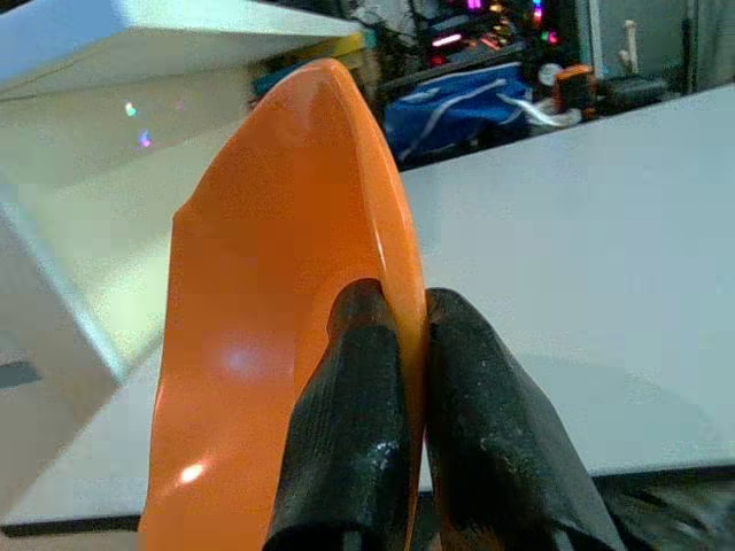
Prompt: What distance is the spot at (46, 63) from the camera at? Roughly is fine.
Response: About 368 mm

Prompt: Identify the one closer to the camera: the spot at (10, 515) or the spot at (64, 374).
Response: The spot at (10, 515)

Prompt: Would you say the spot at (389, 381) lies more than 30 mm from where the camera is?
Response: Yep

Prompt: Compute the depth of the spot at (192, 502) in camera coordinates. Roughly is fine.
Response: About 205 mm

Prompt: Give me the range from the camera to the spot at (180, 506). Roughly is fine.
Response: About 204 mm

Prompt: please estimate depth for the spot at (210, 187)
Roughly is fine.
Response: About 209 mm

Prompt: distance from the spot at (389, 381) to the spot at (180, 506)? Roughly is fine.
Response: About 190 mm

